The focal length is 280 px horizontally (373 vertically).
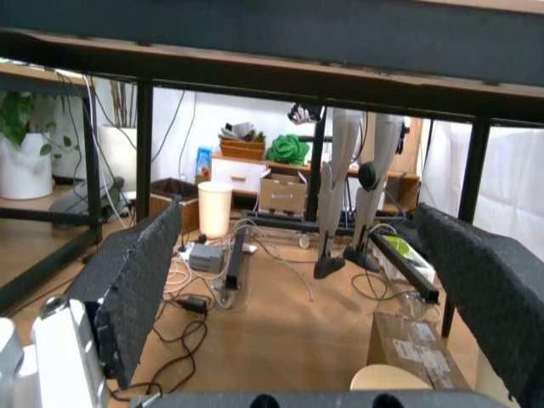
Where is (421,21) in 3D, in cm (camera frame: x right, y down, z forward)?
(11.7, -10.8, 21.3)

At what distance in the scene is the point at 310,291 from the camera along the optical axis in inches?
60.45

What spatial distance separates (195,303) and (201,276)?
26.5 cm

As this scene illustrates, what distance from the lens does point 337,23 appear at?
0.217 metres

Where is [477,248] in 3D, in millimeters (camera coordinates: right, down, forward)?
(71, 11, 94)

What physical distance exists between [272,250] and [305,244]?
0.266m

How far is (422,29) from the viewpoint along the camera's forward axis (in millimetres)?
215

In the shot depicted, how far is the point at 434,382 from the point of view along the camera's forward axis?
29.30 inches

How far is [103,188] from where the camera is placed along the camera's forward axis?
2033 millimetres

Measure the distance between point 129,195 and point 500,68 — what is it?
2.488 meters

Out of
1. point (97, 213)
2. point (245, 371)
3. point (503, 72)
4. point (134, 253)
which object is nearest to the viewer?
point (134, 253)

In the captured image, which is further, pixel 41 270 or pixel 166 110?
pixel 166 110

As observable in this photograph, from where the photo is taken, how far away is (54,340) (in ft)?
0.192

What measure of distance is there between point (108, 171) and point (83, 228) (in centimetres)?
49.4

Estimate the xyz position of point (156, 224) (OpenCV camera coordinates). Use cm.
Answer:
(-4.1, 0.5, 9.9)

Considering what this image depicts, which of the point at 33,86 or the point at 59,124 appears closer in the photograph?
the point at 33,86

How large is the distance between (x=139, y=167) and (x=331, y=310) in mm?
1031

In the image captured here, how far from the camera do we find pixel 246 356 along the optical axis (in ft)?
3.559

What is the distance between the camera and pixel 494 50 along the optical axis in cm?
21.8

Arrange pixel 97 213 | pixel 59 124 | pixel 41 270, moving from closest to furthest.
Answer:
1. pixel 41 270
2. pixel 97 213
3. pixel 59 124

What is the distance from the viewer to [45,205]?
2.178 m

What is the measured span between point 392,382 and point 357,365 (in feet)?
1.489

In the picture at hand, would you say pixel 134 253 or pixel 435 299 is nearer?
pixel 134 253
